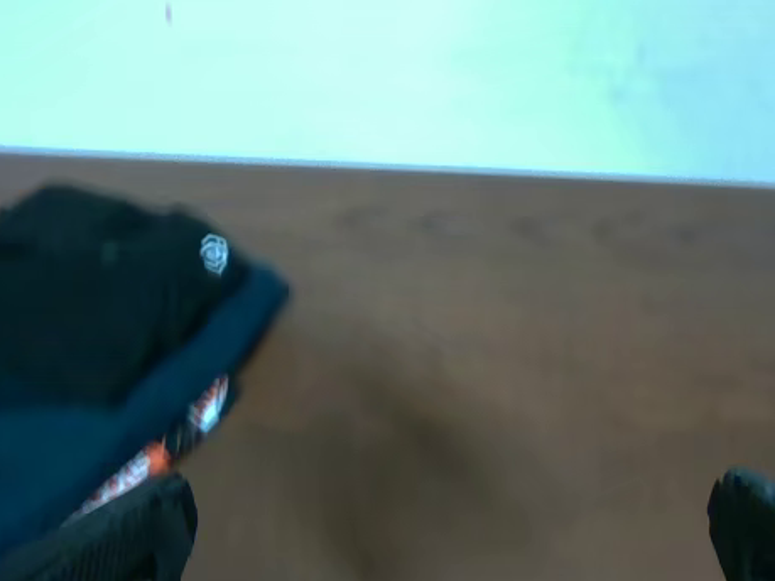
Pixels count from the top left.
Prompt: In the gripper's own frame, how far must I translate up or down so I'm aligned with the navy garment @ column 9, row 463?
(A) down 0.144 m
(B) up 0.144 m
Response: A

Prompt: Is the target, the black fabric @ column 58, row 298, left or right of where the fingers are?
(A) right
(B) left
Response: B

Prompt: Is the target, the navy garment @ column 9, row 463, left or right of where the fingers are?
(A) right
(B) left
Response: B

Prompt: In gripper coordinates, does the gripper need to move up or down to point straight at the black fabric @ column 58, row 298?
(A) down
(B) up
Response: A

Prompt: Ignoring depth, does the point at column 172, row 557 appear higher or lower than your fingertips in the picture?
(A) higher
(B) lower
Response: B

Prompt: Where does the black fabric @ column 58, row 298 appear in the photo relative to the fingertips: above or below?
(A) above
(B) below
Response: A

